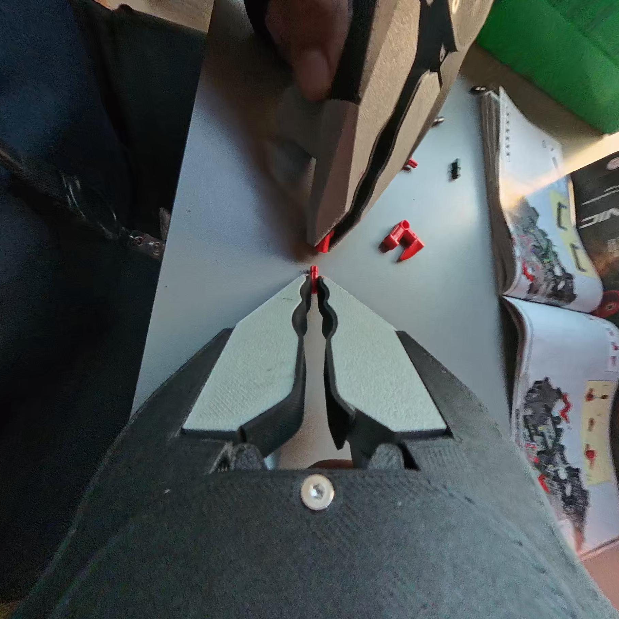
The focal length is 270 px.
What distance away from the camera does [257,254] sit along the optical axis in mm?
146

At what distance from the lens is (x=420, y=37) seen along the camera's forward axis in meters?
0.125

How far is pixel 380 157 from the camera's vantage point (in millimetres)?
138

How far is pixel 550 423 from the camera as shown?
0.211m

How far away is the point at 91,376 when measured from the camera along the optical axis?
0.176 m

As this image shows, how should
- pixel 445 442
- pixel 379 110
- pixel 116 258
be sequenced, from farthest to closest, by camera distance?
pixel 116 258, pixel 379 110, pixel 445 442

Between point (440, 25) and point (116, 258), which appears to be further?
point (116, 258)

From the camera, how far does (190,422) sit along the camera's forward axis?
67 millimetres

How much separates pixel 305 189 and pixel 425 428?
0.475 feet

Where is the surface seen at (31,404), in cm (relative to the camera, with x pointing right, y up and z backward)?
(-15.8, -5.4, -16.0)

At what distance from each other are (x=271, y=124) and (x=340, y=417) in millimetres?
169

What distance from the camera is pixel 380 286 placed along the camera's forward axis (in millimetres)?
174

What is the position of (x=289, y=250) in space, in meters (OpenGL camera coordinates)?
(-0.011, 0.033, -0.154)

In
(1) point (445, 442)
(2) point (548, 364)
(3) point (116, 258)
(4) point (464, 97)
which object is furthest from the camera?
(4) point (464, 97)

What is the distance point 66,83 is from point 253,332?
16.1 centimetres

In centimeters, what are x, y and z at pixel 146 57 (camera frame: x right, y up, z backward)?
(-13.5, 21.0, -22.7)

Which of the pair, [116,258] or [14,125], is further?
[116,258]

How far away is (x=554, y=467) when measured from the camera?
0.206 metres

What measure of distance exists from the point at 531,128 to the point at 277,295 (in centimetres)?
33.8

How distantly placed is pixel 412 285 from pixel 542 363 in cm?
12.1

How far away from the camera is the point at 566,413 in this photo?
0.713 ft

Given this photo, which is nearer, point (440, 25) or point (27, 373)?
point (440, 25)

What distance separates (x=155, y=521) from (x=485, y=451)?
66 mm
